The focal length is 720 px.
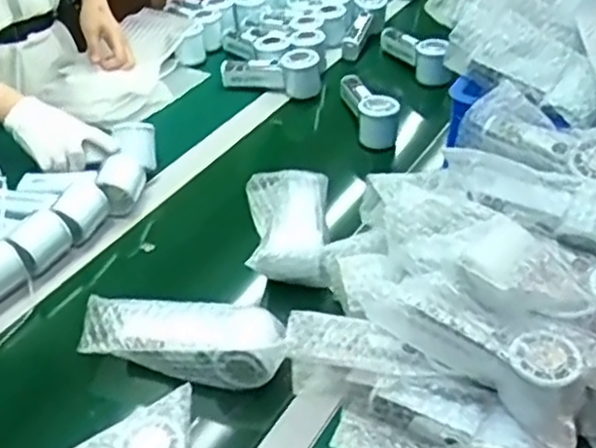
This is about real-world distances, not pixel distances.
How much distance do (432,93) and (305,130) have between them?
8.77 inches

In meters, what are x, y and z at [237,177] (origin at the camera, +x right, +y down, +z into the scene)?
(-0.098, -0.075, 1.167)

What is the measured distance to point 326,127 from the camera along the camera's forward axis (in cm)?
114.8

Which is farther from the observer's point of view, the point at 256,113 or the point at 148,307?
the point at 256,113

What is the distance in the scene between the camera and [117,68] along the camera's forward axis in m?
1.06

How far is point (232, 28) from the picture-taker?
124.2 cm

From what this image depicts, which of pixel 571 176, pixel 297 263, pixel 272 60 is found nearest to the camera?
pixel 571 176

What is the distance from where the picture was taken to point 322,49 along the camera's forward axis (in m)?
1.21

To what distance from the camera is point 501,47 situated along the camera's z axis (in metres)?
0.80

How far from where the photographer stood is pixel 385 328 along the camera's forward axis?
677 millimetres

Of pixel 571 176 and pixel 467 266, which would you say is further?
pixel 571 176

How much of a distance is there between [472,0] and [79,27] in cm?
60.8

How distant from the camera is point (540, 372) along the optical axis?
572 mm

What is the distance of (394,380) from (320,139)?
1.885 feet

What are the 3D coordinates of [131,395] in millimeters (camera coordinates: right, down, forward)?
(-175, 181, 755)

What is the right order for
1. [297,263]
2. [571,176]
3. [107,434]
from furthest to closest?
[297,263], [571,176], [107,434]

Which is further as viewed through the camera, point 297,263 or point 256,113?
point 256,113

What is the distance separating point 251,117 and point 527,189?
57.0 cm

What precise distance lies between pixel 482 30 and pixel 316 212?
27.9cm

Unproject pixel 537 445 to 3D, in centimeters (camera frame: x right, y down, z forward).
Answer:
(19.7, 18.2, 59.4)

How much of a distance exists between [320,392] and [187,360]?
0.13 metres

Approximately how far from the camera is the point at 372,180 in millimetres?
770

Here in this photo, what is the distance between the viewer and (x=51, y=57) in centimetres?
107.4
